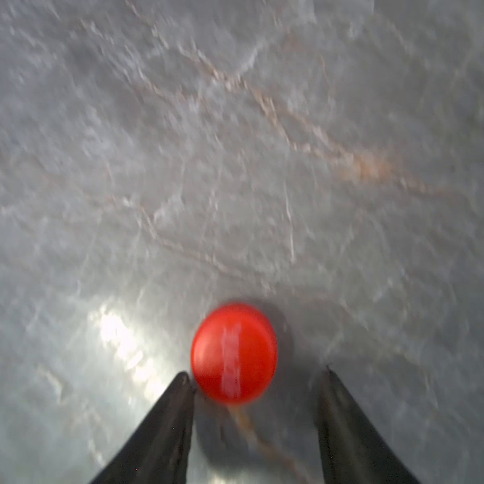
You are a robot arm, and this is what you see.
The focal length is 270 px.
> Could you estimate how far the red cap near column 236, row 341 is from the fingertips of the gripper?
2.1 cm, roughly.
